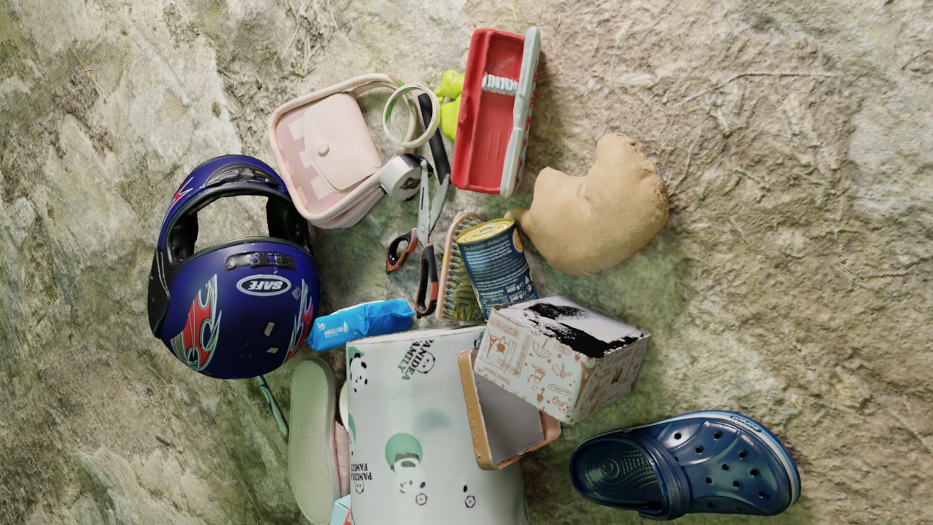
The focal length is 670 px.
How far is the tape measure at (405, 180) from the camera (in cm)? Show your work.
Edges: (402, 154), (402, 201)
True span across the view: about 6.5 cm
Span in pixels = 201 - 154 = 47 px
Distance from the camera = focal length * true span / span in pixels = 670 * 6.5 / 47 = 92.7 cm
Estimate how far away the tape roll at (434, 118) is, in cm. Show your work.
Edges: (411, 83), (411, 148)
True span across the view: about 8.7 cm
Span in pixels = 148 - 83 = 65 px
Distance from the camera = focal length * true span / span in pixels = 670 * 8.7 / 65 = 89.7 cm
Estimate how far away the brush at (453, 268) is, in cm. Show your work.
Edges: (460, 212), (459, 321)
True span across the view: about 14.4 cm
Span in pixels = sqrt((460 - 459)^2 + (321 - 212)^2) = 109 px
Distance from the camera = focal length * true span / span in pixels = 670 * 14.4 / 109 = 88.5 cm
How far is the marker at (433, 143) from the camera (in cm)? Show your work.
Edges: (423, 94), (444, 176)
True span across the view: about 11.8 cm
Span in pixels = sqrt((444 - 423)^2 + (176 - 94)^2) = 85 px
Distance from the camera = focal length * true span / span in pixels = 670 * 11.8 / 85 = 93.0 cm
